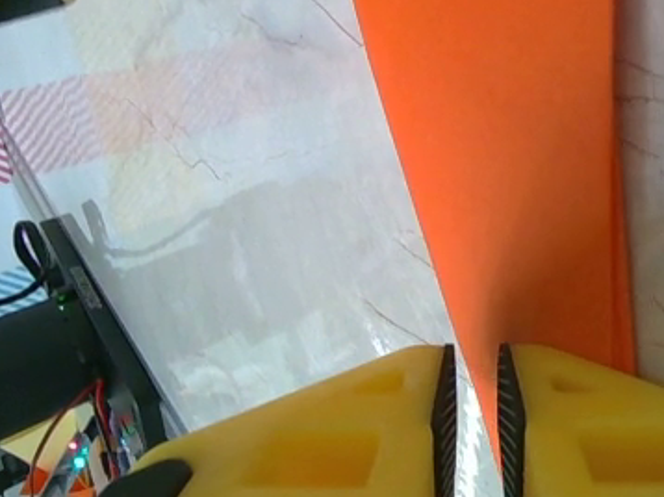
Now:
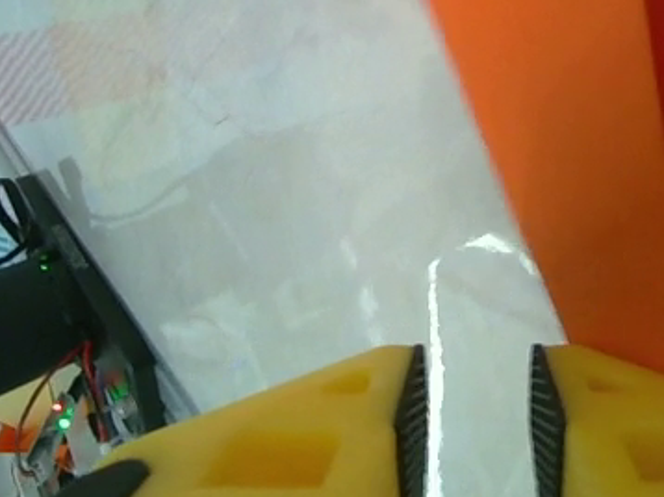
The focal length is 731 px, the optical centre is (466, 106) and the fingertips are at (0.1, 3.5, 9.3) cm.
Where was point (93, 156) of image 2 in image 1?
[103, 200]
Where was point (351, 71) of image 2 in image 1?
[288, 117]
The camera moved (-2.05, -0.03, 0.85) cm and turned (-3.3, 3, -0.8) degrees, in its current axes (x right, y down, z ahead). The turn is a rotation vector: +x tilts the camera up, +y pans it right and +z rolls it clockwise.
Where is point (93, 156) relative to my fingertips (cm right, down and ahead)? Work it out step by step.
Same point in image 1: (103, 200)
Lens distortion: small
Without the rotation = (103, 200) rotated by (3.3, -3, 0.8) degrees = (55, 154)
Disparity in x = 55 - 93 = -38 px
Pixels from centre = 55 - 466 = -411 px
Depth = (focal length × move right - pixels from centre × move ahead) / disparity = (731 × (-2.05) - (-411) × 0.85) / (-38) = (-1498.55 - (-349.35)) / (-38) = -1149.2 / (-38) = 30.2 cm
Right of the camera = (x - centre x) × depth / focal length = (93 - 466) × 30.2 / 731 = -15.4 cm
Down from the camera = (y - centre y) × depth / focal length = (156 - 106) × 30.2 / 731 = 2.1 cm
From the fingertips = (right, down, depth) - fingertips = (-15.4, 2.1, 30.2) - (0.1, 3.5, 9.3) = (-15.5, -1.4, 20.9) cm
Between the fingers? no
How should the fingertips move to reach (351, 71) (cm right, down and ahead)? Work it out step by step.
Same point in image 1: (288, 117)
Lens distortion: small
Without the rotation = (288, 117) rotated by (3.3, -3, 0.8) degrees = (247, 72)
Disparity in x = 247 - 351 = -104 px
Pixels from centre = 247 - 466 = -219 px
Depth = (focal length × move right - pixels from centre × move ahead) / disparity = (731 × (-2.05) - (-219) × 0.85) / (-104) = (-1498.55 - (-186.15)) / (-104) = -1312.4 / (-104) = 12.6 cm
Right of the camera = (x - centre x) × depth / focal length = (351 - 466) × 12.6 / 731 = -2.0 cm
Down from the camera = (y - centre y) × depth / focal length = (71 - 106) × 12.6 / 731 = -0.6 cm
From the fingertips = (right, down, depth) - fingertips = (-2.0, -0.6, 12.6) - (0.1, 3.5, 9.3) = (-2.1, -4.1, 3.3) cm
Between the fingers? no
